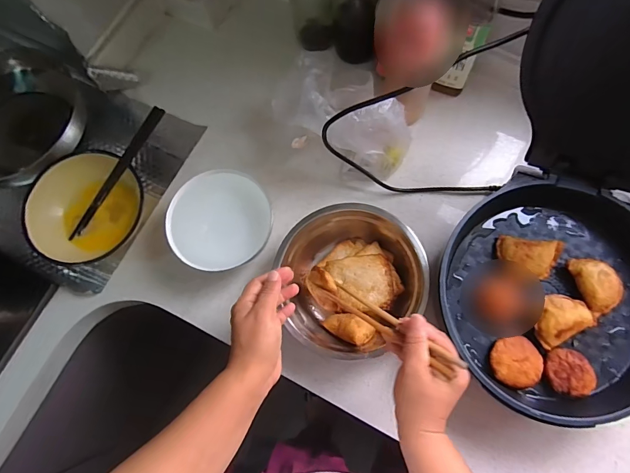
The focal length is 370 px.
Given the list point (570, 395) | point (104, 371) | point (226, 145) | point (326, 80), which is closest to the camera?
point (570, 395)

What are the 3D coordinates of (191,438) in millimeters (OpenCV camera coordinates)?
(-111, 183, 339)

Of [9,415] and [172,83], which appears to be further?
[172,83]

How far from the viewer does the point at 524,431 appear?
501 millimetres

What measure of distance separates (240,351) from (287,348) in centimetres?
19.7

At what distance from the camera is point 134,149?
0.557m

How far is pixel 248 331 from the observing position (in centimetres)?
38.0

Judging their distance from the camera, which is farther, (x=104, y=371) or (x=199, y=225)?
(x=104, y=371)

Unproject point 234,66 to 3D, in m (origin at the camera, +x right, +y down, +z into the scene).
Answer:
(-0.168, -0.359, 0.805)

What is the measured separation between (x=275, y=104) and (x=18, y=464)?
0.822 meters

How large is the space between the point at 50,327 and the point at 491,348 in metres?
0.672

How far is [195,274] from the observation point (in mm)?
596

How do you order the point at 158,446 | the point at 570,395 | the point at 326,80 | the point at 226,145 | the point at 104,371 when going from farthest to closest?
the point at 104,371
the point at 226,145
the point at 326,80
the point at 570,395
the point at 158,446

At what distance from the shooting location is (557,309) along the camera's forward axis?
46.6cm

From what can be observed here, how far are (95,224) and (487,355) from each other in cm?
61.8

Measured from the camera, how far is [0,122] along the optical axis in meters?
0.706

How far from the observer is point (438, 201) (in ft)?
1.948

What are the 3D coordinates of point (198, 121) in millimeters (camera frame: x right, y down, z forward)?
(-203, -201, 672)

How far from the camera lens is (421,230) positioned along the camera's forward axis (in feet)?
1.895

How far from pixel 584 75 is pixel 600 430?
473 millimetres

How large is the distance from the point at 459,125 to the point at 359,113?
0.843 ft

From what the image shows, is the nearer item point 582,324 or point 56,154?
point 582,324

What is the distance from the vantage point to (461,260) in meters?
0.522
